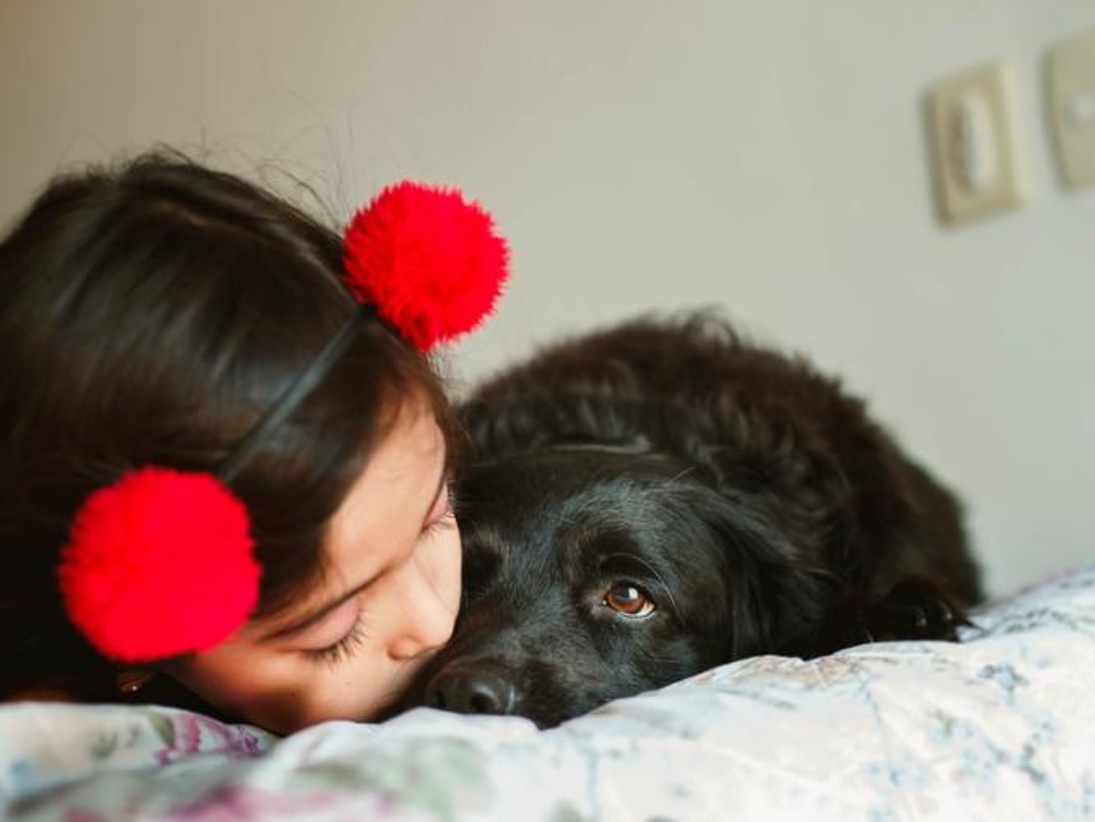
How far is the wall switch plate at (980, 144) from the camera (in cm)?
156.8
